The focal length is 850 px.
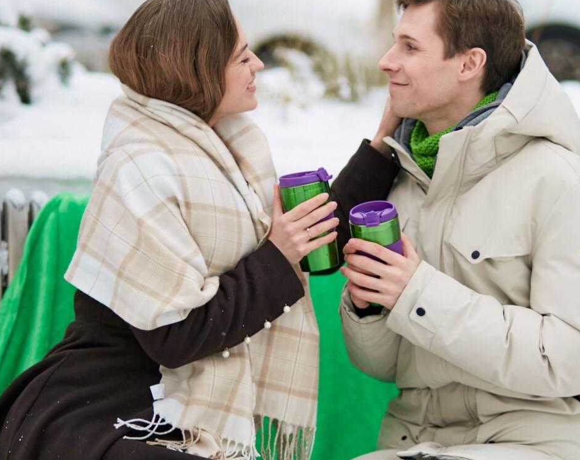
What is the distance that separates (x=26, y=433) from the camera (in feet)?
7.02

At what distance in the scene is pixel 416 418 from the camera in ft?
7.96

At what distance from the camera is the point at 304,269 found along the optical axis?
2276mm

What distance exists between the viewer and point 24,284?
2.87 meters

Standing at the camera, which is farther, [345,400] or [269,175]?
[345,400]

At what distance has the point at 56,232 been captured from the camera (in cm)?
288

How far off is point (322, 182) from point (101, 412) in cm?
82

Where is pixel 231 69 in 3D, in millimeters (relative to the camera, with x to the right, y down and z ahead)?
(-161, -441, 2322)

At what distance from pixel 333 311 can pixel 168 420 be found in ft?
3.13

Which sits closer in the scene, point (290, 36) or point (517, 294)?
point (517, 294)

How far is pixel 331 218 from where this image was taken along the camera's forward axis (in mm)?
2203

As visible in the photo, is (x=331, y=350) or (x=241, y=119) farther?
(x=331, y=350)

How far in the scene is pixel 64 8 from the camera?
6.45 metres

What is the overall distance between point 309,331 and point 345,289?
184mm

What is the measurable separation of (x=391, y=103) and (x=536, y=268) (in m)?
0.66

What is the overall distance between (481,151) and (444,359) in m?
0.57

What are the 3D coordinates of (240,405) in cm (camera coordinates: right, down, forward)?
(-13, 46, 224)

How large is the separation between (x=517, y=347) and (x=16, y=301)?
165cm

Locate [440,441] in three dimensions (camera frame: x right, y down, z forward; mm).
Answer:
(418, 585, 2349)

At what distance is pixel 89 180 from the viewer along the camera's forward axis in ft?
10.8

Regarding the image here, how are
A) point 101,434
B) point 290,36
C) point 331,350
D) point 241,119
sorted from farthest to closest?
point 290,36
point 331,350
point 241,119
point 101,434

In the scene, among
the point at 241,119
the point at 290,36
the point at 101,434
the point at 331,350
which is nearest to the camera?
the point at 101,434

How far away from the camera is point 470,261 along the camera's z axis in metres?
2.26
